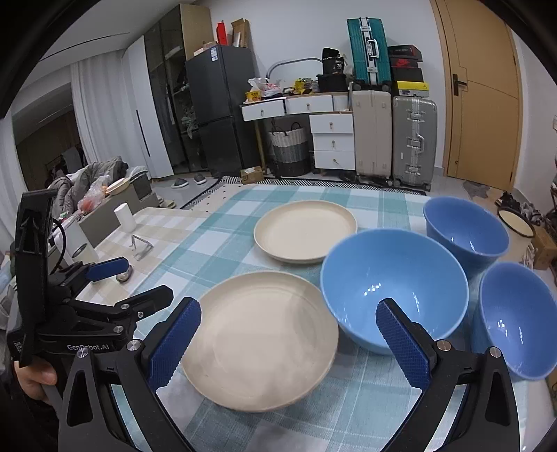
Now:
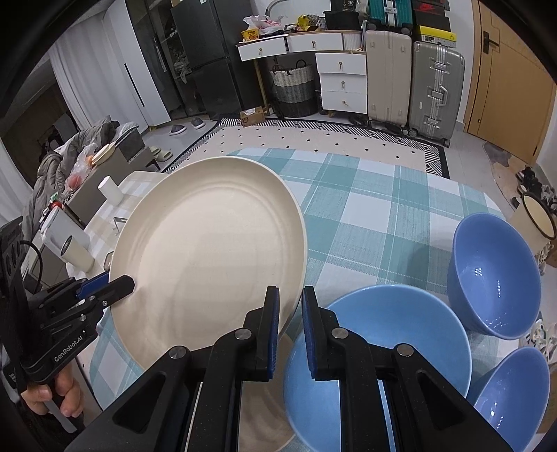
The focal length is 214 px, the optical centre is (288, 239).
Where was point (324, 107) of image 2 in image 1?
[316, 166]
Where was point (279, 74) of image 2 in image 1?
[277, 135]
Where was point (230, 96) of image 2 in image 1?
[230, 157]
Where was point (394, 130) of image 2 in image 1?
[380, 182]
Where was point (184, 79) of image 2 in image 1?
[190, 134]
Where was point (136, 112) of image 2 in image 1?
[142, 161]
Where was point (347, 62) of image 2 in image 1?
[337, 122]
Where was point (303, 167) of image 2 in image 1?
[308, 195]
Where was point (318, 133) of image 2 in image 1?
[311, 189]
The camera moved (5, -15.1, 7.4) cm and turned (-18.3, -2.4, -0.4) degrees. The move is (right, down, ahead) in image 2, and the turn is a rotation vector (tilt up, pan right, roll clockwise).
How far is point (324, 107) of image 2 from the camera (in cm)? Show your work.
In image 1: (316, 166)
Lens distortion: too large to triangulate
Depth ≈ 160.0 cm
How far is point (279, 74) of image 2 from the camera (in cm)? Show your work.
In image 1: (277, 135)
Lens distortion: too large to triangulate
Depth ≈ 144.2 cm
